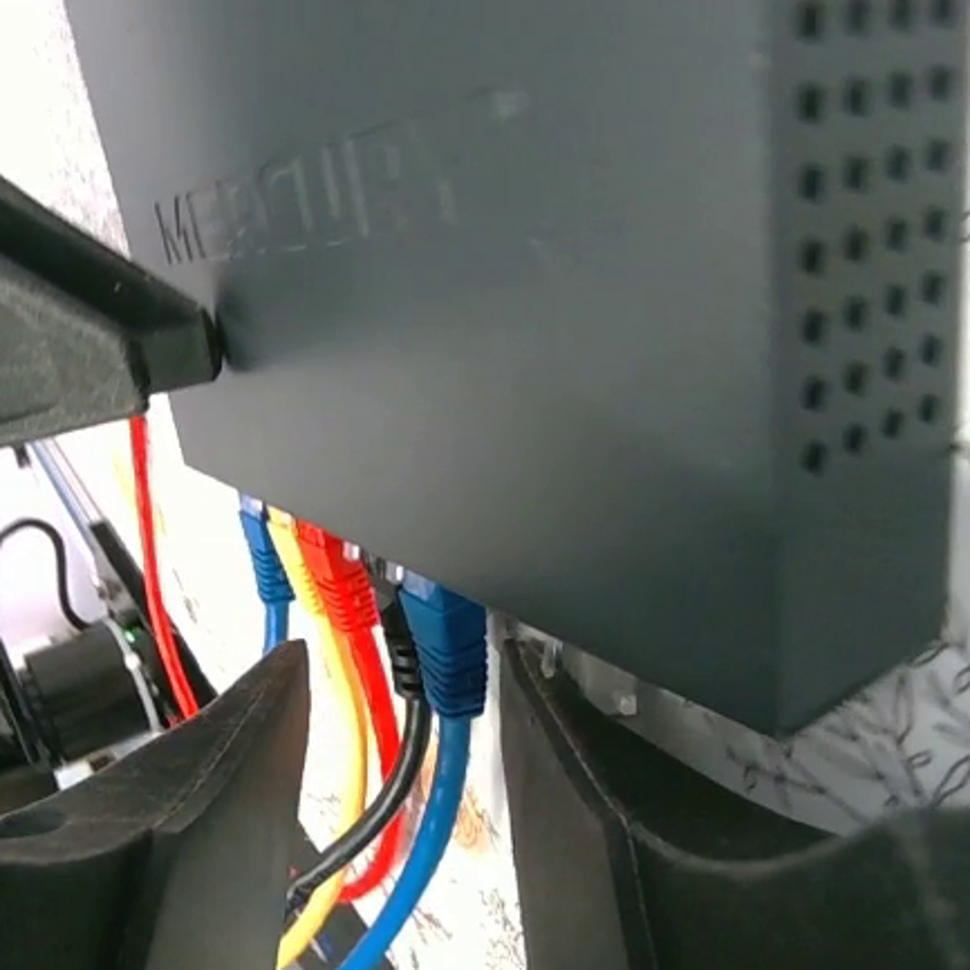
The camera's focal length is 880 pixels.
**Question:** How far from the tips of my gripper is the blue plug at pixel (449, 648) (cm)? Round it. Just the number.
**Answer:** 1

